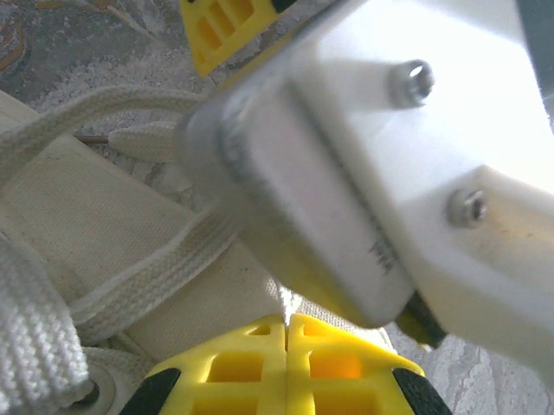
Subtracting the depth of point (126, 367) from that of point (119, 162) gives 67 mm.
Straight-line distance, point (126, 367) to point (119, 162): 94 mm.
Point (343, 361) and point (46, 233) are 85 mm apart.
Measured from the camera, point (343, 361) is 71 mm away.
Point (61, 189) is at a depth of 100 mm.
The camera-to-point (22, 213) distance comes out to 93 mm.
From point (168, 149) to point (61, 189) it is 57 mm.
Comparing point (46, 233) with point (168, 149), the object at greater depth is point (168, 149).
